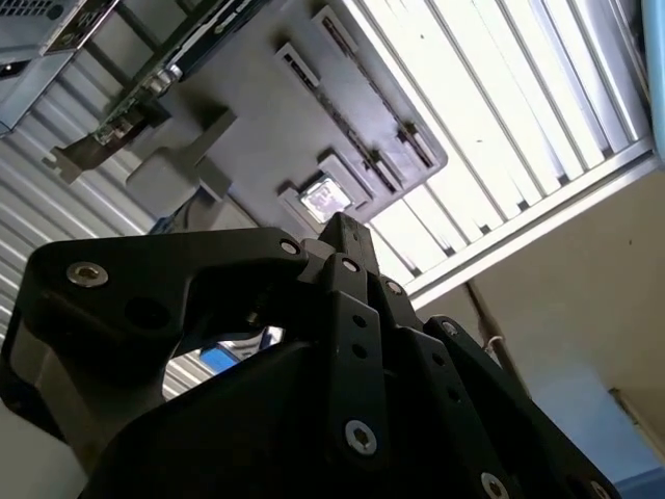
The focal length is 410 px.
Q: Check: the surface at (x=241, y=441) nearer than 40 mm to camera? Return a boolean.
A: False
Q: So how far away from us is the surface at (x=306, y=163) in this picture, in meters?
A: 0.352 m.
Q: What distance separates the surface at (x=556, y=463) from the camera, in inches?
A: 3.0 in.
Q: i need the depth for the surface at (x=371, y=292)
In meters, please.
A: 0.118 m.
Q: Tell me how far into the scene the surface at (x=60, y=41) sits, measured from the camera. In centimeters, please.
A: 27.1 cm.
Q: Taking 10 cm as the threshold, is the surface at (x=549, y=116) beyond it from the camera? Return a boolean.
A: True
